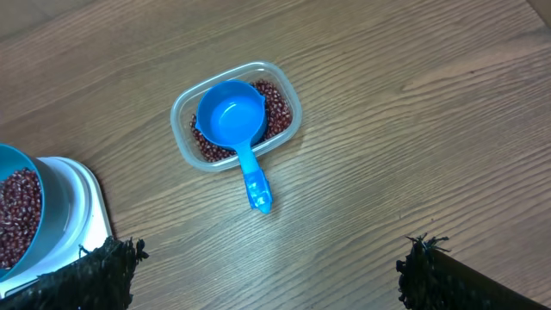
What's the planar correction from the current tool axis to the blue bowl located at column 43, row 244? Move 261 mm to the left and 152 mm down.
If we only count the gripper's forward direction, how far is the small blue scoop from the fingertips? Around 303 mm forward.
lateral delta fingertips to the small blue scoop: Looks like 58 mm to the left.
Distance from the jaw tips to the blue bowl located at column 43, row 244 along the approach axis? It's 169 mm.
